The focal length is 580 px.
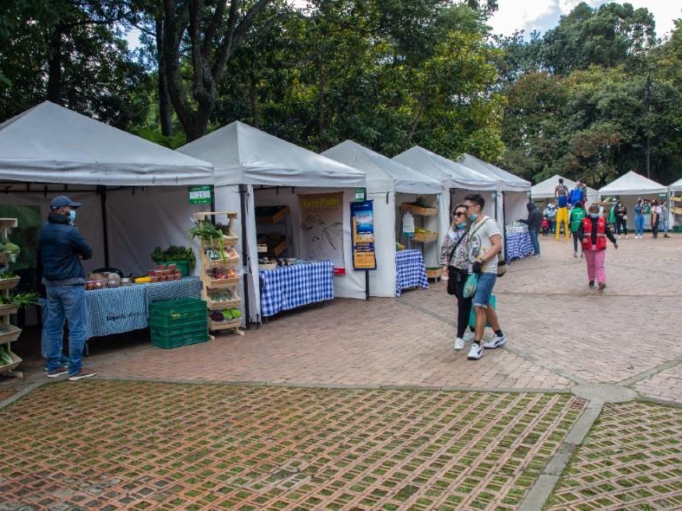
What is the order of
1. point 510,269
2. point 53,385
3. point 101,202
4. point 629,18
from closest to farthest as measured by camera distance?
point 53,385
point 101,202
point 510,269
point 629,18

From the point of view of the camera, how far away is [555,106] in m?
39.2

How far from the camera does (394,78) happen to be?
18.3 m

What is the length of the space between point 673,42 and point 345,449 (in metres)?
44.9

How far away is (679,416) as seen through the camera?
478cm

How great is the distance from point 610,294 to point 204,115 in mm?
9140

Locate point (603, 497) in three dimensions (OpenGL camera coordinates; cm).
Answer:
(151, -140, -345)

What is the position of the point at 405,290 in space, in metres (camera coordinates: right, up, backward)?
(1.33, -0.73, -12.29)

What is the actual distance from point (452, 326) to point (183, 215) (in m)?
4.41

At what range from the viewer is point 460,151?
19.8 m

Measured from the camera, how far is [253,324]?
29.7 feet

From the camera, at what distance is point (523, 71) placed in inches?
1852

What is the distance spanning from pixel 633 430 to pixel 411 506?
210 cm

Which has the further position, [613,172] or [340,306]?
[613,172]

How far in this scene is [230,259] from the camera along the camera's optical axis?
8.14 m

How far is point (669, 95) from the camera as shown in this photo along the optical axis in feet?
111

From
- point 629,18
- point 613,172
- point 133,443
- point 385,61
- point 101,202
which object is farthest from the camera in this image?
point 629,18

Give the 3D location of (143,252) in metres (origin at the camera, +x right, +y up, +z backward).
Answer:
(-3.34, 0.05, -9.70)

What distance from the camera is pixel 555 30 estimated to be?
160ft

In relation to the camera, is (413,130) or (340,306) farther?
(413,130)

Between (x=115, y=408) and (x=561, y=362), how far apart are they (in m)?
4.61

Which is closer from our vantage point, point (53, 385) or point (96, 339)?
point (53, 385)

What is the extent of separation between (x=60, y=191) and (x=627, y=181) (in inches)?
1004
